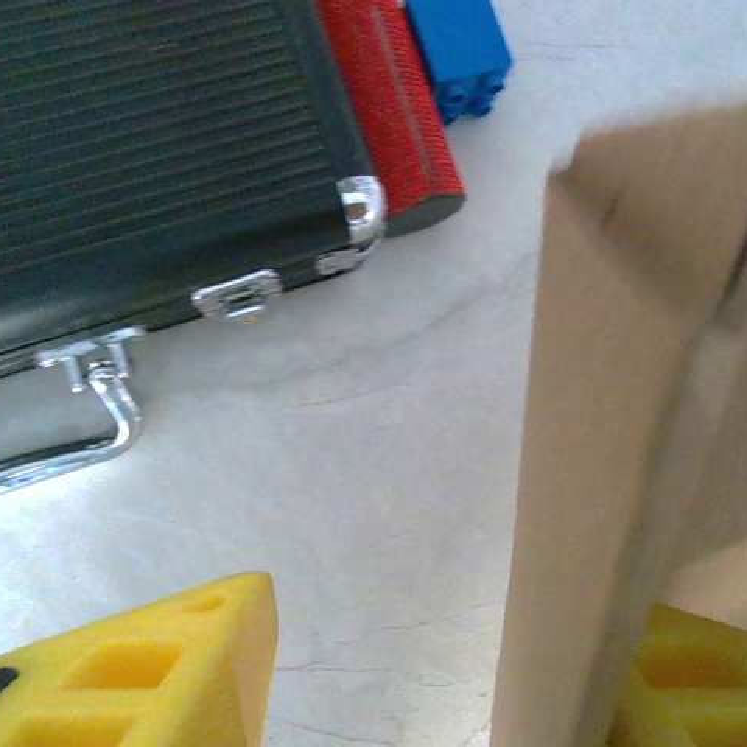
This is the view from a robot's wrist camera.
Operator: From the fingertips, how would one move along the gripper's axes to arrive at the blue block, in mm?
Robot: 24 mm right, then 80 mm up, then 189 mm forward
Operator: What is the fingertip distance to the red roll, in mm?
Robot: 176 mm
